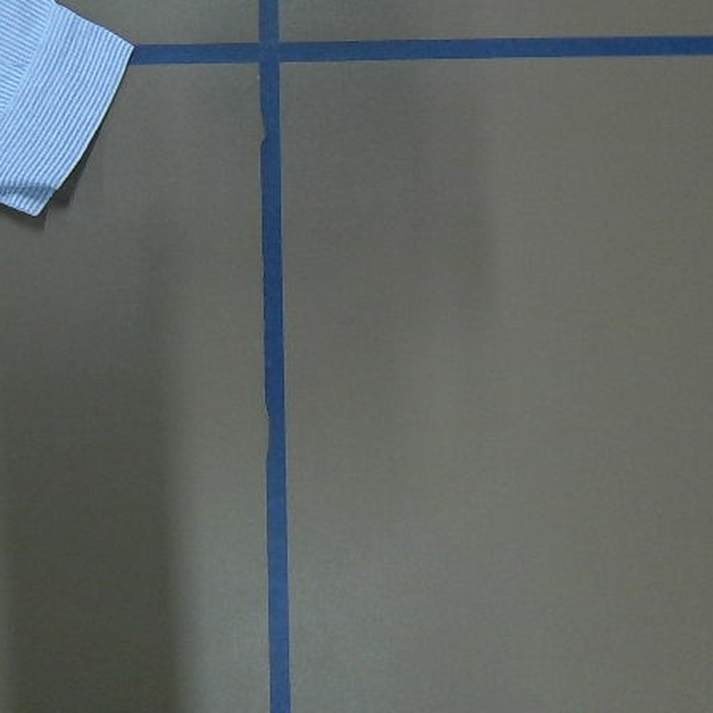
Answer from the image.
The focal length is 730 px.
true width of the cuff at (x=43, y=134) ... 0.044 meters
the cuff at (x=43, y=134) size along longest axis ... 0.101 meters
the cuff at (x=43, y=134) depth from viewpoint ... 0.366 meters
